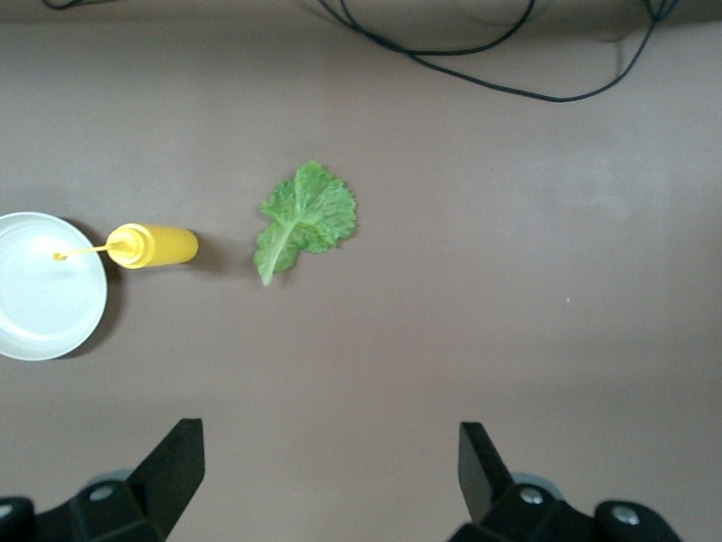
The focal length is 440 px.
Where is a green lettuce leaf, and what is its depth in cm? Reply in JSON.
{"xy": [311, 206], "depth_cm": 58.3}
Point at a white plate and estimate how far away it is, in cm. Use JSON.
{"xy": [51, 299], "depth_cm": 59.6}
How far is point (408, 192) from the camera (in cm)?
60.0
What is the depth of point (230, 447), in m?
0.617
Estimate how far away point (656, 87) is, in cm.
59.4
